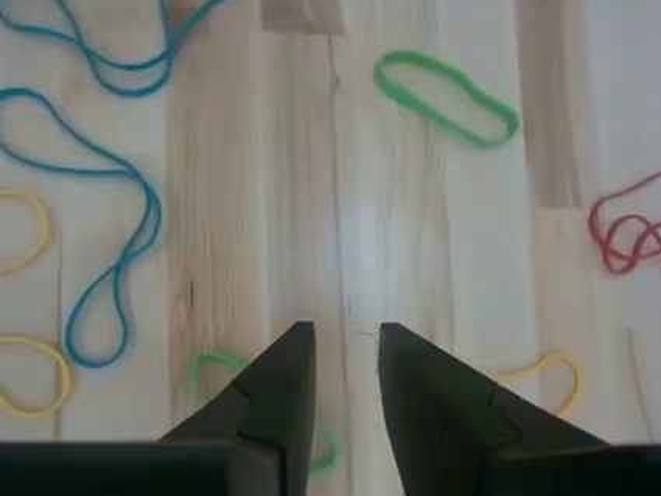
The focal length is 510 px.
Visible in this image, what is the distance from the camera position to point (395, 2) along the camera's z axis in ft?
0.826

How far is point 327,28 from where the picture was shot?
0.242 meters

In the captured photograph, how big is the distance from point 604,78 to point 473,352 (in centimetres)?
16.2

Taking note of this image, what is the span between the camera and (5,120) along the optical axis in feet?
0.674

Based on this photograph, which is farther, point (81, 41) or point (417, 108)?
point (417, 108)

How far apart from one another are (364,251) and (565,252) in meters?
0.105

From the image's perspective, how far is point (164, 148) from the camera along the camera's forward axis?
220 mm

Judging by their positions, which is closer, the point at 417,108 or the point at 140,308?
the point at 140,308

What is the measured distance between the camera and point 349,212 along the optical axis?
0.237 m

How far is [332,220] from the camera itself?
23.4 centimetres

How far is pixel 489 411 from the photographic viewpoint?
0.223 ft

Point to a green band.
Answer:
(207, 378)

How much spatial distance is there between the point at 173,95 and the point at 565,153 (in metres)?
0.196

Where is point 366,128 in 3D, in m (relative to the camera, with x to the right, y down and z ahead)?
(0.017, -0.057, 0.242)

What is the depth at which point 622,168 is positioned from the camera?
0.273 meters

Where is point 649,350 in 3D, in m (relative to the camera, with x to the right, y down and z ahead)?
(0.164, 0.053, 0.267)

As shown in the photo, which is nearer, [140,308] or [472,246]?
[140,308]

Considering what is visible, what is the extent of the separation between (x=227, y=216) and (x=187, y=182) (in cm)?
2.3
